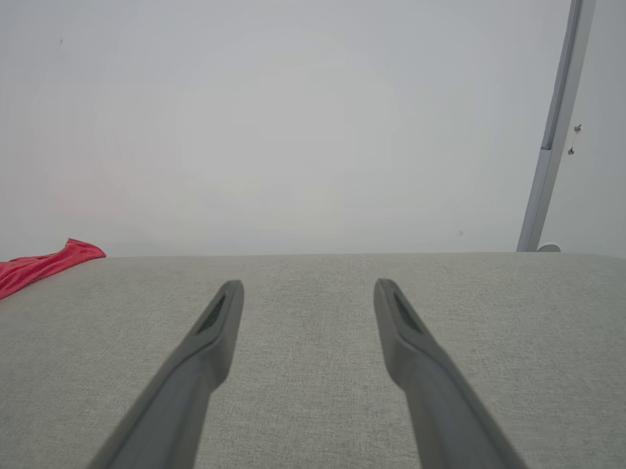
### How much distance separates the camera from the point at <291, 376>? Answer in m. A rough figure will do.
0.27

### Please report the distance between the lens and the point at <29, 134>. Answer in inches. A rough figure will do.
23

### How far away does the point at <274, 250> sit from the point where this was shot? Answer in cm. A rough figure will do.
66

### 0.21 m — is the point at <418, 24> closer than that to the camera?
no

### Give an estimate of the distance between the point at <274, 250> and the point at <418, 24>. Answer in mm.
450

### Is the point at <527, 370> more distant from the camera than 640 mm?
no

